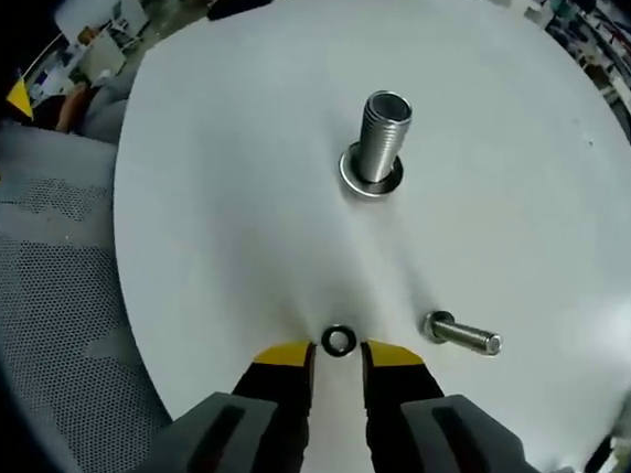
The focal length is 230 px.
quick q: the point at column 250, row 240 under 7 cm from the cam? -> no
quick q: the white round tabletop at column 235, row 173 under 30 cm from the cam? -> yes
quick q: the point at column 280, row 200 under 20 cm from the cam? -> yes
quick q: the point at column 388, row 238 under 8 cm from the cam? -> no
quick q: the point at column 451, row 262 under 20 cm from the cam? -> yes
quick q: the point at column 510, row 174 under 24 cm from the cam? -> yes
